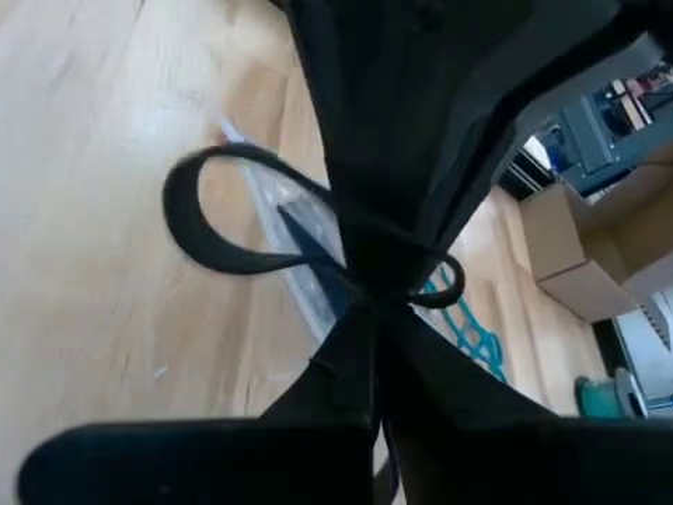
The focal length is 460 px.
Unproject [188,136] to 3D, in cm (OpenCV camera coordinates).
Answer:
(-7.0, -5.5, 21.4)

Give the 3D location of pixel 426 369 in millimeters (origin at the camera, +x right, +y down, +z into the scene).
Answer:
(14, 18, 72)

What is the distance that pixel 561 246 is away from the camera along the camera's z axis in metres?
0.425

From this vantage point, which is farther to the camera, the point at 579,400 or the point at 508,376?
the point at 579,400

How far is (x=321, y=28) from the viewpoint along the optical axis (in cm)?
8.7

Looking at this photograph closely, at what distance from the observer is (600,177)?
1417 millimetres

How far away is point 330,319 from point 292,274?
0.030 m

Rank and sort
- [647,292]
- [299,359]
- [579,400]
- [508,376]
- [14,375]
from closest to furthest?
[14,375] < [299,359] < [508,376] < [579,400] < [647,292]

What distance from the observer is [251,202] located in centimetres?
22.4

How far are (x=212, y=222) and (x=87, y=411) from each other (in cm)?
9.2

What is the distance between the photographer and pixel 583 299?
0.443m

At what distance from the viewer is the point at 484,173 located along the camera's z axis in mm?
98

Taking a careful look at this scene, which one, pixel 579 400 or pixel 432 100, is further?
pixel 579 400

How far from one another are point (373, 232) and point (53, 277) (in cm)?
11.3

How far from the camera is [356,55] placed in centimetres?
8.6

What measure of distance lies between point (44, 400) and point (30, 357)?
0.54 inches

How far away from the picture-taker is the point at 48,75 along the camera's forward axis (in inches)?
6.96
